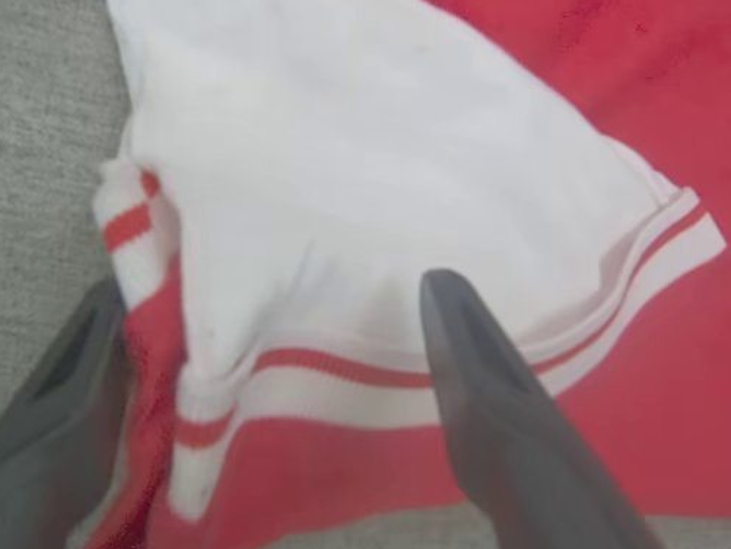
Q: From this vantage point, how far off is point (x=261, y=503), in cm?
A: Looks like 13.3 centimetres.
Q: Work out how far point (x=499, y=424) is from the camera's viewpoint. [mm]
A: Approximately 80 millimetres.
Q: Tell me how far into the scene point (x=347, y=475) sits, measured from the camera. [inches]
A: I'd say 5.7 inches.
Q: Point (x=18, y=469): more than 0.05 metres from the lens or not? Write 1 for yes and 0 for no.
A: 1
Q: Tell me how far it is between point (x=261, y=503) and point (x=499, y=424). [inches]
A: My estimate is 2.7 inches.
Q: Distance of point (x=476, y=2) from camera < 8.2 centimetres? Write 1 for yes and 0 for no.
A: 0
